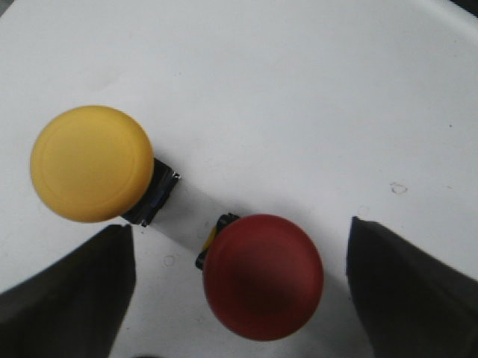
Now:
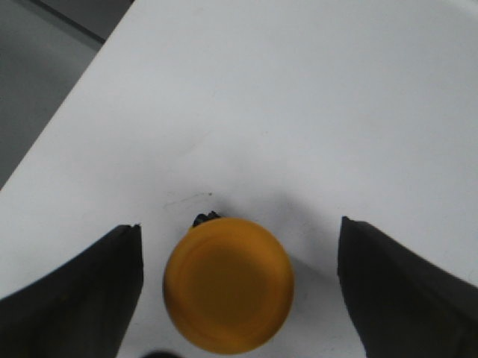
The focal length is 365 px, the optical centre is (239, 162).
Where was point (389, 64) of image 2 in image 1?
[296, 18]
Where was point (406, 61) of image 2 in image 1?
[311, 17]
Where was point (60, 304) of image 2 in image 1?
on the gripper
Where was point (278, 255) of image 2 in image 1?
[135, 139]
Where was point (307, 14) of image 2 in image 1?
out of view
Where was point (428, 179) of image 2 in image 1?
[325, 123]
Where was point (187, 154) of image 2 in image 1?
[99, 91]
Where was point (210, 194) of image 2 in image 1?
hidden
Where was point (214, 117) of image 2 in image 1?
[128, 57]
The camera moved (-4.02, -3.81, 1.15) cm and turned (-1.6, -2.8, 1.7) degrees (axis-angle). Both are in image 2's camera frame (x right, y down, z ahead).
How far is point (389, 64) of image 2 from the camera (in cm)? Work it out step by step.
In image 1: (296, 18)
Lens distortion: small
Without the rotation = (296, 18) rotated by (1.6, 2.8, -1.7) degrees = (311, 3)
Parallax in x = 311 - 389 = -78 px
Pixels from centre = 311 - 239 = 72 px
Depth = (focal length * move right - pixels from centre * move ahead) / parallax = (365 * (-4.02) - 72 * 1.15) / (-78) = (-1467.3 - 82.8) / (-78) = -1550.1 / (-78) = 19.9 cm
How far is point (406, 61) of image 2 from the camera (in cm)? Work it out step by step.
In image 1: (311, 17)
Lens distortion: small
Without the rotation = (311, 17) rotated by (1.6, 2.8, -1.7) degrees = (326, 1)
Parallax in x = 326 - 406 = -80 px
Pixels from centre = 326 - 239 = 87 px
Depth = (focal length * move right - pixels from centre * move ahead) / parallax = (365 * (-4.02) - 87 * 1.15) / (-80) = (-1467.3 - 100.05) / (-80) = -1567.35 / (-80) = 19.6 cm
